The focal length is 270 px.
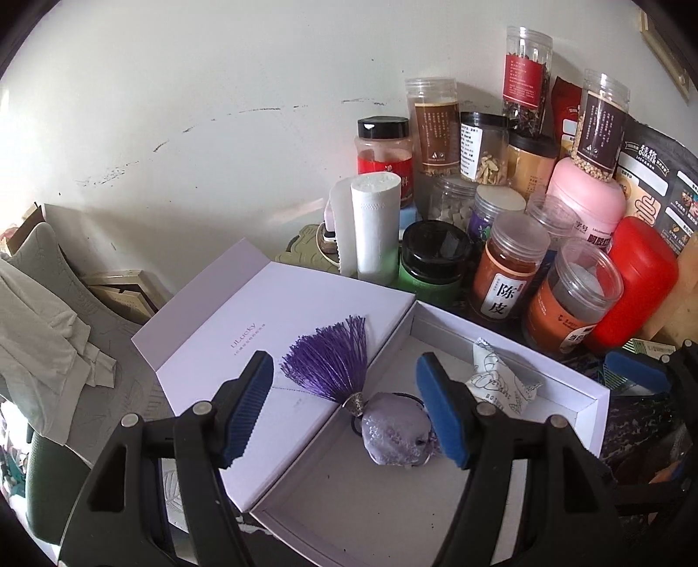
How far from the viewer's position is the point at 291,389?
19.2 cm

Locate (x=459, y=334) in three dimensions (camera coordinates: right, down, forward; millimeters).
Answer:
(104, 48, 225)

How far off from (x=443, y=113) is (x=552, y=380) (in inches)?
11.45

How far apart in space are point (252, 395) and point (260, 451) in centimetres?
10.7

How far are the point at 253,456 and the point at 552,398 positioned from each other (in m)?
0.273

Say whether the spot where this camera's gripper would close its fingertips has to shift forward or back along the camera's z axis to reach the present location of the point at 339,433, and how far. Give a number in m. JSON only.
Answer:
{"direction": "forward", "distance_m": 0.064}

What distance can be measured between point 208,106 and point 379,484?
18.76 inches

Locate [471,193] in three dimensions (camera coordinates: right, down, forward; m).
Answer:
(0.146, -0.101, 0.275)

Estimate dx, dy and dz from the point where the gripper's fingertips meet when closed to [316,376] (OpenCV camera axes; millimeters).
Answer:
(-21, 34, 55)

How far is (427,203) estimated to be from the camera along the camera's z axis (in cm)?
33.4

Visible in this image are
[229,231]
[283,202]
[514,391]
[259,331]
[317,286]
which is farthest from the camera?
[229,231]

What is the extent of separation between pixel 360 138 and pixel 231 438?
302mm

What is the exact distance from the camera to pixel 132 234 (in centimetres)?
45.4

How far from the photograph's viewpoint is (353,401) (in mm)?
175

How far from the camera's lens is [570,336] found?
0.628 feet

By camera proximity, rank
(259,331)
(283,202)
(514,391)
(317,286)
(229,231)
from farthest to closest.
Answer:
(229,231), (283,202), (317,286), (259,331), (514,391)

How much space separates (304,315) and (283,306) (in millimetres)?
36

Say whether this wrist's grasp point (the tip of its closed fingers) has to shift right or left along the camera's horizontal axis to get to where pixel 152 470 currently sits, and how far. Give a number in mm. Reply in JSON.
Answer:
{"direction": "left", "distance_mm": 57}

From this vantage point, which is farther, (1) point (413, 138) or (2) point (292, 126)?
(2) point (292, 126)

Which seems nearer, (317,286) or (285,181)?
(317,286)

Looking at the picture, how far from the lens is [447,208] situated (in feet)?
1.021

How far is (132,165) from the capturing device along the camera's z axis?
1.102 ft

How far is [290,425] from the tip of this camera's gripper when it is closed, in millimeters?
85

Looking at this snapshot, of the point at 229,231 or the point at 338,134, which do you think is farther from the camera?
the point at 229,231

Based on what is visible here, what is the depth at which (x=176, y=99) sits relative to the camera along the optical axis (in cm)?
26.4

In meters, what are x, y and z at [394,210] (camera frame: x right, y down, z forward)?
(0.047, -0.069, 0.250)

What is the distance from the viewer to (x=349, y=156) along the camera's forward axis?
0.332 m
